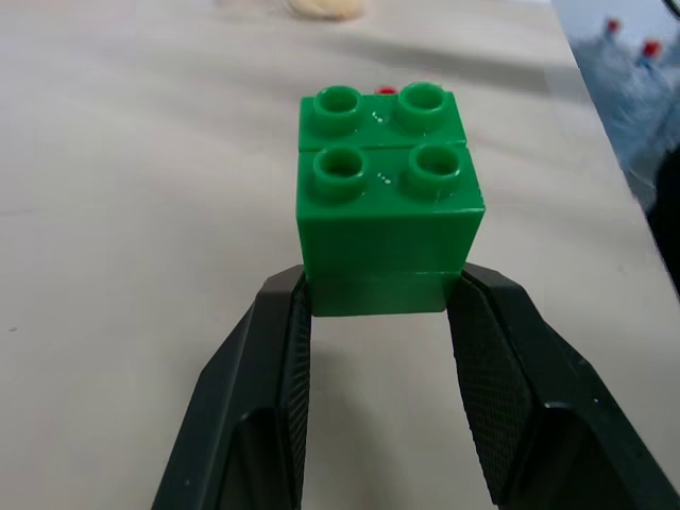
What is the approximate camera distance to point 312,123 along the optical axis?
0.292 ft

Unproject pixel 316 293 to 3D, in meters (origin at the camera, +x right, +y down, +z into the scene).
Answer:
(-0.005, 0.009, 0.093)

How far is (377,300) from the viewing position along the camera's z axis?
95 mm

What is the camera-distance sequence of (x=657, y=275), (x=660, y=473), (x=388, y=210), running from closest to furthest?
(x=660, y=473), (x=388, y=210), (x=657, y=275)

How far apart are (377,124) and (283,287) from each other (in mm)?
39

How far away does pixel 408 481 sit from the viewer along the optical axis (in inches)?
3.57

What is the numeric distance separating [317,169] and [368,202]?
0.011m

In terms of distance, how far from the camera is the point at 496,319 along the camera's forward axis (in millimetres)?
73

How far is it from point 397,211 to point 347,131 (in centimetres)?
2.2

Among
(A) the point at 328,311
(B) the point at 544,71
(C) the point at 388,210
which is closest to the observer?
(C) the point at 388,210

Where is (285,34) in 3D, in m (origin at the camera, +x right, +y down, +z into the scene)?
(-0.049, -0.196, 0.375)

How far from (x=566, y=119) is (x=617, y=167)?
0.194 feet

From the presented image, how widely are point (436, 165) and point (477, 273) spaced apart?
25 millimetres

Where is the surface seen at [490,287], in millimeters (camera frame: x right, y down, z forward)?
(29, 7, 81)

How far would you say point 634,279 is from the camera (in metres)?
0.175

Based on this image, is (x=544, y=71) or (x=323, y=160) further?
(x=544, y=71)

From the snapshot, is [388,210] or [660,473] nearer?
[660,473]

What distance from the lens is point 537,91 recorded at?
32.1 cm

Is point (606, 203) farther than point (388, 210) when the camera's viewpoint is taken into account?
Yes

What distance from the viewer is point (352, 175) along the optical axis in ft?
0.270

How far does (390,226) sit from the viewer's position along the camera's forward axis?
78 millimetres

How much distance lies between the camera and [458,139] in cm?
8.4

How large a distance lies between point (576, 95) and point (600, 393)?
1.089 ft
